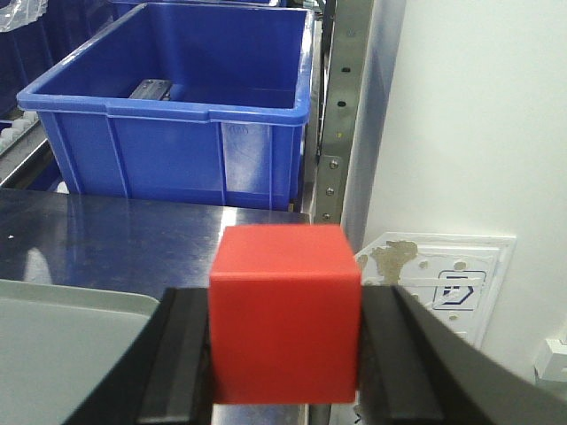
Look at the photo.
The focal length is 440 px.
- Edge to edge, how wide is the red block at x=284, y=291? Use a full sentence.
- The real width of the red block at x=284, y=291 is roughly 0.033 meters.
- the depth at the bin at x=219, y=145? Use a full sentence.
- Looking through the camera, the bin at x=219, y=145 is about 0.543 meters away.
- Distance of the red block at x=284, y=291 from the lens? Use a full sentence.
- The camera is separated from the red block at x=284, y=291 by 0.091 meters.
